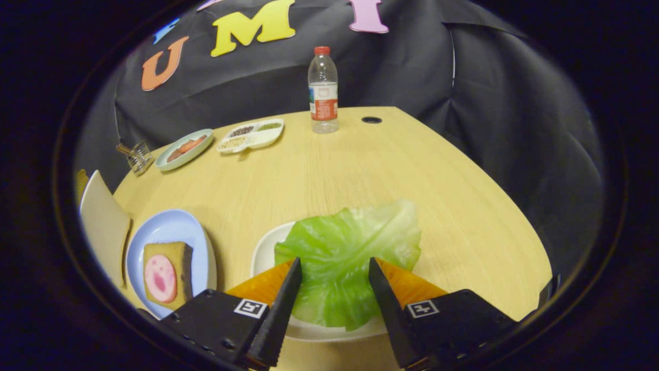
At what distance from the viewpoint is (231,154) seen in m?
0.361

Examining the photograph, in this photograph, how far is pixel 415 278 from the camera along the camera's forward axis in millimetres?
95

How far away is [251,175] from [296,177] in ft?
0.273

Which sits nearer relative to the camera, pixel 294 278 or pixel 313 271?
pixel 294 278

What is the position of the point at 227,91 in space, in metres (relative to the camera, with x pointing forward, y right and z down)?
(0.535, -0.429, -0.440)

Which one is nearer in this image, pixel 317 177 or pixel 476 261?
pixel 476 261

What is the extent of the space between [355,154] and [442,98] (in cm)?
68.8

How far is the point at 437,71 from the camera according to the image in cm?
51.1

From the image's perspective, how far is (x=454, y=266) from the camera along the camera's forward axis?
5.08 inches

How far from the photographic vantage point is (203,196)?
0.246m

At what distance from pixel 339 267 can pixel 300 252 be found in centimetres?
3.8

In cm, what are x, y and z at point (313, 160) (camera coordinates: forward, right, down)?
(30.3, -2.7, -4.9)

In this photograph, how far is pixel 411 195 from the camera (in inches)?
8.61

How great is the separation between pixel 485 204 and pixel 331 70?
0.395m

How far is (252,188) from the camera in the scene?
25.3 centimetres

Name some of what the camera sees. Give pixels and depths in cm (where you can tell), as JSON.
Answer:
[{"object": "clear water bottle", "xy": [323, 91]}, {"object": "metal clip", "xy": [134, 155]}, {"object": "big green leaf", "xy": [348, 254], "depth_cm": 14.7}, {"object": "white tray", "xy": [266, 250], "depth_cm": 16.1}, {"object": "small green plate", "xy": [184, 149]}, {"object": "pale blue plate", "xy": [169, 228]}]

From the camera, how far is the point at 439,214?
18.8 centimetres

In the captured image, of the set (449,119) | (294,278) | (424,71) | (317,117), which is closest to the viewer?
(294,278)
